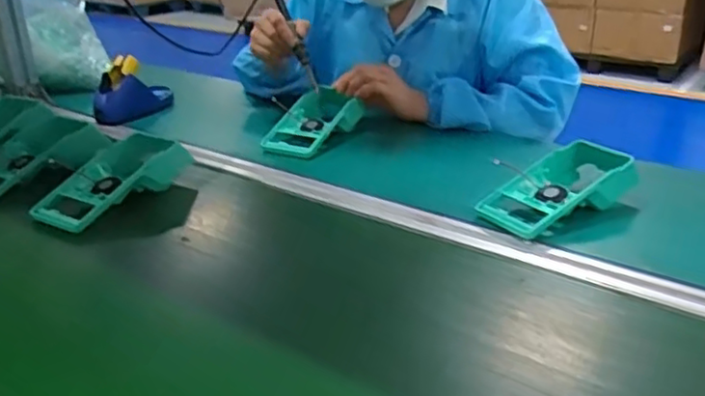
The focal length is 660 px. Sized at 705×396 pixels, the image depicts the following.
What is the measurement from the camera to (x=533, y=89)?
1.01 m

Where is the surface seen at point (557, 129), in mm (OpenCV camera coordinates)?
(313, -104, 1006)

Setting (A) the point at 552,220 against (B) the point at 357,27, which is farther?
(B) the point at 357,27

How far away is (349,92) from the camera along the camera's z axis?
3.214 ft

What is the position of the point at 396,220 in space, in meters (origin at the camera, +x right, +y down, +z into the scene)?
(0.048, 0.024, 0.714)

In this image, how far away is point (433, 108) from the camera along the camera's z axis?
985 mm

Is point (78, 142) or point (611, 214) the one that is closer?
point (611, 214)

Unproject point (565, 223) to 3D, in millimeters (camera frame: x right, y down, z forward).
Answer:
(229, 27, 707)

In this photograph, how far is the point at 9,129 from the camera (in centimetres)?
93.7

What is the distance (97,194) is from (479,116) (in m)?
0.55

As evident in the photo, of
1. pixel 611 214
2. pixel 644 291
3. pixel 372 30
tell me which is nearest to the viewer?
pixel 644 291

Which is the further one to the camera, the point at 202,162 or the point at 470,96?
the point at 470,96

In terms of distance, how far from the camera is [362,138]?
952 mm

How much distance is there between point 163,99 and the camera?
1101 millimetres

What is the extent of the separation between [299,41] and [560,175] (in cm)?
42.1

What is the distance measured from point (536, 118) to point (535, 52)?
0.10 meters

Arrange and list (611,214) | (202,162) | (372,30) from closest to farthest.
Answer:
1. (611,214)
2. (202,162)
3. (372,30)

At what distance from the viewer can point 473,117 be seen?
987 mm

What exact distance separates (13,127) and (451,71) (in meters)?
0.66

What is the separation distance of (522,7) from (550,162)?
355 mm

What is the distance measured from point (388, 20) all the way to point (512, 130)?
0.27 m

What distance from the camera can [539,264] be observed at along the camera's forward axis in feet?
2.16

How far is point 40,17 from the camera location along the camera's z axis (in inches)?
43.85
